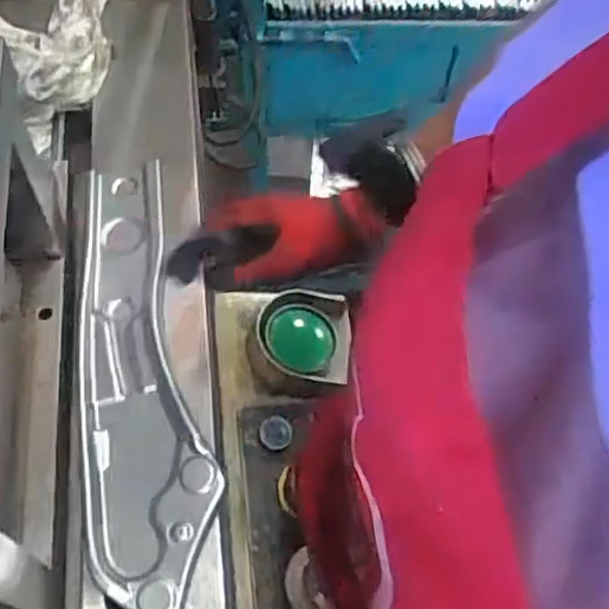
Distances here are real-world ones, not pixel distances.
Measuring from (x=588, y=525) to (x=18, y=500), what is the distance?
1.522 ft

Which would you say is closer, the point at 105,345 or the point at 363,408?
the point at 363,408

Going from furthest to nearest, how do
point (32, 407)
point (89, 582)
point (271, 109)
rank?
point (271, 109) > point (32, 407) > point (89, 582)

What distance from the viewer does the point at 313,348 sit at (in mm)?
770

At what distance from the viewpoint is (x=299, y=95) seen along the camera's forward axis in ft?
3.538

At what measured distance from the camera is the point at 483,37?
1104 millimetres

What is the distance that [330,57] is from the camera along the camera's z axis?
1.058 metres

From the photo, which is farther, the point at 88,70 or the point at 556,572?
the point at 88,70

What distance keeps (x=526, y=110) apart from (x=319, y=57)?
2.794ft

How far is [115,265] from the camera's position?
71.7 centimetres

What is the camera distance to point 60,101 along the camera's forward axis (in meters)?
0.796

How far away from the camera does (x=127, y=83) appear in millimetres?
867

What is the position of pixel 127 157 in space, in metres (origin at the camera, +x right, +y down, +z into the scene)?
(-0.203, -0.168, 0.855)

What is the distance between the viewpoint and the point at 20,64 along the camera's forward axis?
74.5 cm

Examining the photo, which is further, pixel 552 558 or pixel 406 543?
pixel 406 543

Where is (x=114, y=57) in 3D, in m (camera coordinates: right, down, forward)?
(-0.220, -0.285, 0.860)

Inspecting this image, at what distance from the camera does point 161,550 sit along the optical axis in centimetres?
58.4

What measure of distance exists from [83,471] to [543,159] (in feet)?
1.581

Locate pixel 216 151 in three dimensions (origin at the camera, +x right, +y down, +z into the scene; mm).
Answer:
(-124, -216, 1059)

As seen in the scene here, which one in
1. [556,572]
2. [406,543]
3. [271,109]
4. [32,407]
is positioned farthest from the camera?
[271,109]

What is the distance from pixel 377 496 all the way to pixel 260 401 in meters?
0.393

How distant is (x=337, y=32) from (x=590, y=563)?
0.936 metres

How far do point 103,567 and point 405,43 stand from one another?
82.6 cm
